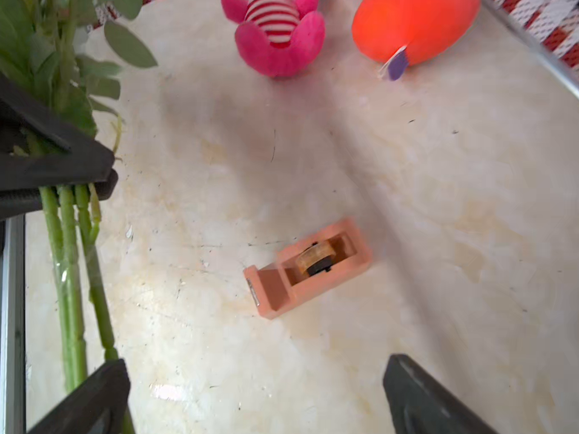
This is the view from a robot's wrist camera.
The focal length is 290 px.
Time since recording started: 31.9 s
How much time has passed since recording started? 31.9 seconds have passed since recording started.
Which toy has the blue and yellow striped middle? The pink one, but its stripes are red and white.
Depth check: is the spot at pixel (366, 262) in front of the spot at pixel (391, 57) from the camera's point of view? yes
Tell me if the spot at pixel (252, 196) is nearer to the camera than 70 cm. yes
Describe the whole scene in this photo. An orange-tan tape dispenser sits on a pale, stained surface, with a pink striped soft toy and a red-orange object near the top edge. On the left, black jaws hold green stems with leaves. Two dark gripper fingers show at the bottom edge.
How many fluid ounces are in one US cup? 8 fluid ounces.
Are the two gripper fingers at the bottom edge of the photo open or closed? Open.
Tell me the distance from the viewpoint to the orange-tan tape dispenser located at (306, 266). 26.8 cm
